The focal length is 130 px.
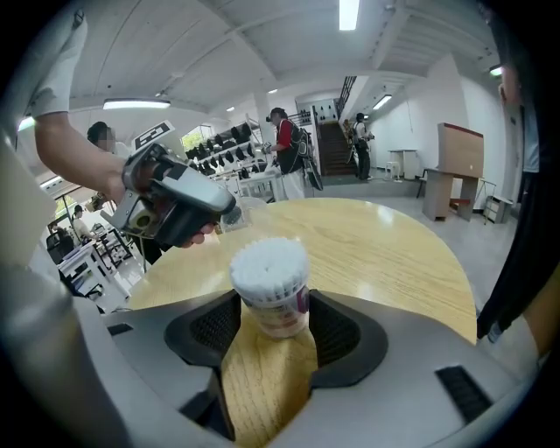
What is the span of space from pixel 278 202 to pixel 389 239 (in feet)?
1.305

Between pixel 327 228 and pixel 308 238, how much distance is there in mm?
51

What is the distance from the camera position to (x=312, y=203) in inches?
17.34

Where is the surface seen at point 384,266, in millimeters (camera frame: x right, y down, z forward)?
(145, 56, 148)

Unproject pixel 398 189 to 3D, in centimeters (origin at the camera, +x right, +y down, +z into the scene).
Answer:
(266.7, -79.9, 229.3)

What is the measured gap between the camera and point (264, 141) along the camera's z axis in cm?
262.8

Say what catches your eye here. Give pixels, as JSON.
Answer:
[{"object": "cotton swab container", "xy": [269, 268]}]

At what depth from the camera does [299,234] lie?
0.270 metres

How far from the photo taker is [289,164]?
164.0cm

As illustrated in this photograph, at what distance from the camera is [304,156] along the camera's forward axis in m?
1.575

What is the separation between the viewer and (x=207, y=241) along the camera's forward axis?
330 mm

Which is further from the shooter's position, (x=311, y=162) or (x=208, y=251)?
(x=311, y=162)

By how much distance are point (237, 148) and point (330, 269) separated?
2.868 meters

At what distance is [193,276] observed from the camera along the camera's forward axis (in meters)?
0.208

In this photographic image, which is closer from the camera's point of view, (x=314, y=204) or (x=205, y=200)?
(x=205, y=200)

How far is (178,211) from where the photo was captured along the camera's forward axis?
11.5cm

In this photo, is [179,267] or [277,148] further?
[277,148]

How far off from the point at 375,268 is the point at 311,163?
176.9cm
